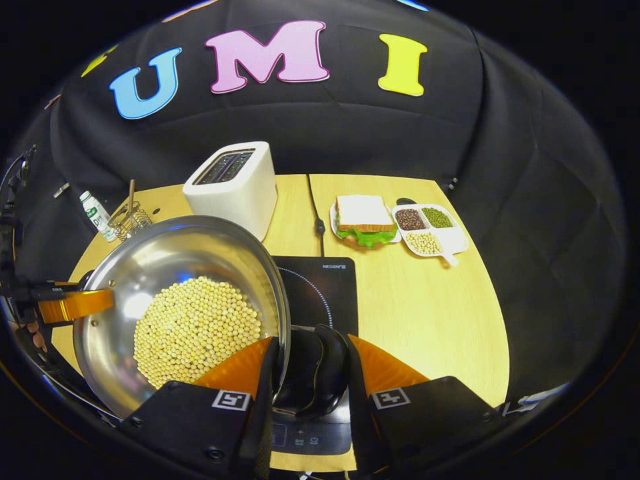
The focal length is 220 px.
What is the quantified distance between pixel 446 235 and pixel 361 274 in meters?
0.213

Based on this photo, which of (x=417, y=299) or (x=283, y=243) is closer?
(x=417, y=299)

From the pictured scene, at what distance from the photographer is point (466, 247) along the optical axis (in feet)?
1.219

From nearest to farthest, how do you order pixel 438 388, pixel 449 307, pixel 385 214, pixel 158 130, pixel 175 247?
pixel 438 388, pixel 175 247, pixel 449 307, pixel 385 214, pixel 158 130

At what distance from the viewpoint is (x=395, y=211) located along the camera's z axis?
467mm

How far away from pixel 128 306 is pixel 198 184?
252 mm

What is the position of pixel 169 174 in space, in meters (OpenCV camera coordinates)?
(-0.617, -0.317, 0.698)

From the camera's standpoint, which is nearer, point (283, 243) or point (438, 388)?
point (438, 388)

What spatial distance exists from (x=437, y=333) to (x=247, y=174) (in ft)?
1.371

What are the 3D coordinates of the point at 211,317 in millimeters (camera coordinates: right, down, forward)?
(-111, 91, 189)

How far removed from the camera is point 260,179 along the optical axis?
381 mm

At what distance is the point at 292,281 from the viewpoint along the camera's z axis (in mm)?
306

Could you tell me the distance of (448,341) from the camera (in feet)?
0.834

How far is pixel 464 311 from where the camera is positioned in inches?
11.31

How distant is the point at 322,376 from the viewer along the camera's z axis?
0.094m

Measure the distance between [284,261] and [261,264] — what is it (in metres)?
0.174

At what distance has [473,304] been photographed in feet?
0.966

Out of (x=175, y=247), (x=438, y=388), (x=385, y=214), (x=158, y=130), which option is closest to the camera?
(x=438, y=388)

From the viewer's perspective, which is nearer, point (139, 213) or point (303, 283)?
point (303, 283)

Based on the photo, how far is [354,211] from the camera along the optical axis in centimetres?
41.7

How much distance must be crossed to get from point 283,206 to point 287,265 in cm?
23.8

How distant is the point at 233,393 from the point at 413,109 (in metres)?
0.853

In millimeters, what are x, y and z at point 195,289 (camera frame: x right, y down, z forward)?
(-143, 65, 214)
